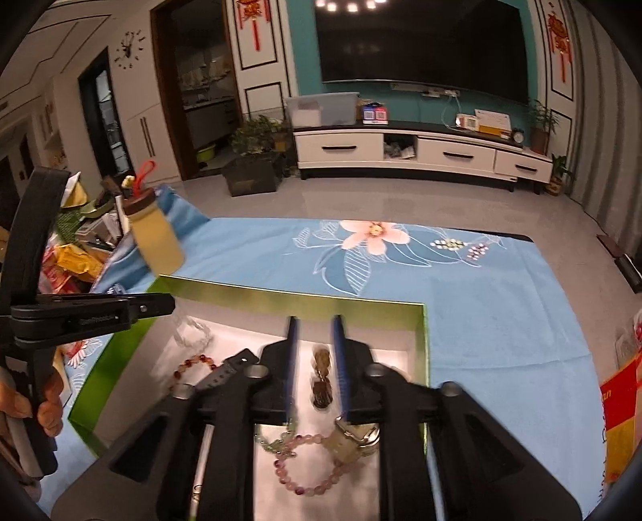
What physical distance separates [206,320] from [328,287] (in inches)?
6.09

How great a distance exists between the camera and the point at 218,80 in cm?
285.6

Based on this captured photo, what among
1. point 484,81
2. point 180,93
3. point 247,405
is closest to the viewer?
point 247,405

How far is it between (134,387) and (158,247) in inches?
8.70

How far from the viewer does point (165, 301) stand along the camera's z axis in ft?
0.586

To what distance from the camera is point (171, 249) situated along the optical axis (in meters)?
0.353

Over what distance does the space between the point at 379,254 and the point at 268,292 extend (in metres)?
0.193

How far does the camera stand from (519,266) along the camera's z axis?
282 mm

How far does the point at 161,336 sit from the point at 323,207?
1.263m

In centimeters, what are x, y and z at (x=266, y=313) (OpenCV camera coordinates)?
(-4.8, 5.0, 22.5)

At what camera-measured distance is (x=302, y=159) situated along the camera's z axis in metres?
1.647

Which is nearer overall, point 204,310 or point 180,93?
point 204,310

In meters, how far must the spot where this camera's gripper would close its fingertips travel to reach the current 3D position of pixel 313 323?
0.090

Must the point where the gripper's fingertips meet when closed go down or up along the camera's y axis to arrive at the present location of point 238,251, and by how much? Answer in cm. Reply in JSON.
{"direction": "up", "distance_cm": 5.1}

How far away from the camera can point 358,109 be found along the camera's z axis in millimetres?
1489

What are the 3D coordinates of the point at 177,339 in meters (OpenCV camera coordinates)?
(-0.169, 0.095, 0.253)

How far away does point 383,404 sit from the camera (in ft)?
0.208

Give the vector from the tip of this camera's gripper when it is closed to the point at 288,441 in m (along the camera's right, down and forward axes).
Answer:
(-0.025, 0.112, 0.032)

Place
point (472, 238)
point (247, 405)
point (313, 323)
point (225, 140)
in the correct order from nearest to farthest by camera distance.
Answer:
1. point (247, 405)
2. point (313, 323)
3. point (472, 238)
4. point (225, 140)

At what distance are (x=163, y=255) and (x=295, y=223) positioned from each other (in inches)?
9.05

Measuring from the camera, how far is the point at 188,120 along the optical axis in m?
2.278

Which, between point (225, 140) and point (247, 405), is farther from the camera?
point (225, 140)

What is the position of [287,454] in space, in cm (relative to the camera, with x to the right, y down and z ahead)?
(-2.4, 15.7, 15.4)

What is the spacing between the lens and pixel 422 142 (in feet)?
4.583

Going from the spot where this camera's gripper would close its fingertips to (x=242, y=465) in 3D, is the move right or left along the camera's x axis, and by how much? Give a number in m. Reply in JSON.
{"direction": "left", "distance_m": 0.018}

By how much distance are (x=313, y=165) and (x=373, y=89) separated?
2.517 feet

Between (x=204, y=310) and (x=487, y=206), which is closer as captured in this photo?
(x=204, y=310)
